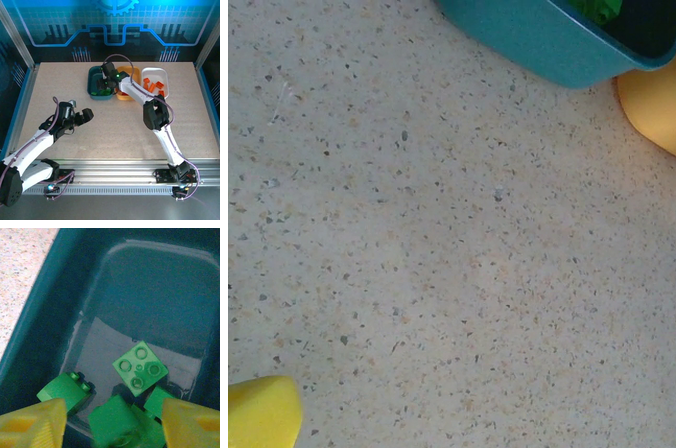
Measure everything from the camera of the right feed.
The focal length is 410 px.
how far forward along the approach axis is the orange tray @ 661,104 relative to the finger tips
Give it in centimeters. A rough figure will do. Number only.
23
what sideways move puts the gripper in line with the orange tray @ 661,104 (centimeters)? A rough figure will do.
right 11
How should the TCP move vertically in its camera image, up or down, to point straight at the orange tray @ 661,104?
up
